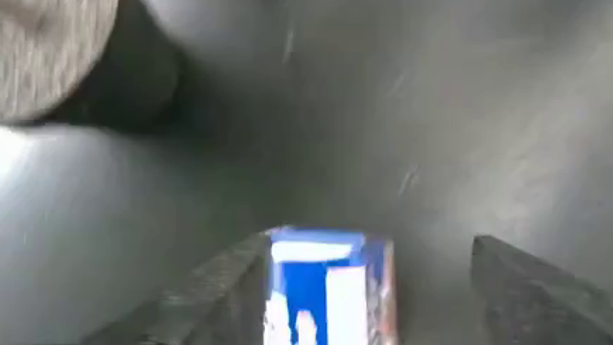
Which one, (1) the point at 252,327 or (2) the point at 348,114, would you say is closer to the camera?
(1) the point at 252,327

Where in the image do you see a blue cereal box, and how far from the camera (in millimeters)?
(326, 325), 148 millimeters

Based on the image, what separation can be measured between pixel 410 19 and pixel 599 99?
0.124m

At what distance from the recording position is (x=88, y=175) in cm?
31.6

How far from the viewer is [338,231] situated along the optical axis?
278 mm

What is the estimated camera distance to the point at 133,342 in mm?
59

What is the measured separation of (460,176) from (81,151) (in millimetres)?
251

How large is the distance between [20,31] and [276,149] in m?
0.149

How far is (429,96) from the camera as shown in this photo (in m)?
0.280

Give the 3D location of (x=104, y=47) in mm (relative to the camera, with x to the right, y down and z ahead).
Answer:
(-94, -59, 219)

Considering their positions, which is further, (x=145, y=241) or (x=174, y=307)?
(x=145, y=241)

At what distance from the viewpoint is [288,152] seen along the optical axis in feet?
0.956

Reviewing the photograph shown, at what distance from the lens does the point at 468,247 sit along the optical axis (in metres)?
0.262

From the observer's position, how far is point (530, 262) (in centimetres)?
8.6

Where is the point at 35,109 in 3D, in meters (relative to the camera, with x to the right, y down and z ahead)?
(-0.129, -0.030, 0.224)

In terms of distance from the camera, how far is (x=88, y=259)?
1.005ft

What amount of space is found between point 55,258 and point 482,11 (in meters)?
0.321

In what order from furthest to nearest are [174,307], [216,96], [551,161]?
[216,96], [551,161], [174,307]
